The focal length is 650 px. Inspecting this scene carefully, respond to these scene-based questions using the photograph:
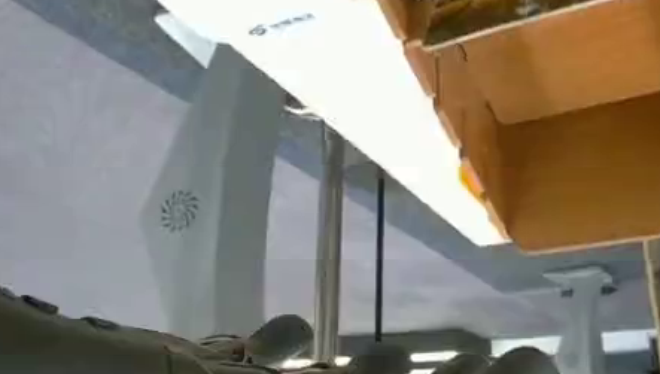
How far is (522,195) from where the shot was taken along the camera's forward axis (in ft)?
0.916

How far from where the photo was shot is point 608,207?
257mm

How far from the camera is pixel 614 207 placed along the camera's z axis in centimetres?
25.6

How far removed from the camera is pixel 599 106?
0.900ft
